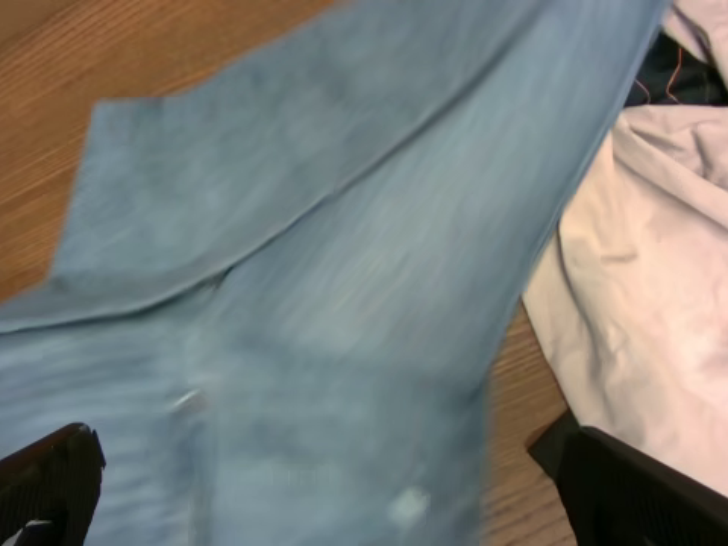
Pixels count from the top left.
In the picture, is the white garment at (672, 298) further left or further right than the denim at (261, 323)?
Right
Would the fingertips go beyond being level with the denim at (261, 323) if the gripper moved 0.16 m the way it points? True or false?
False
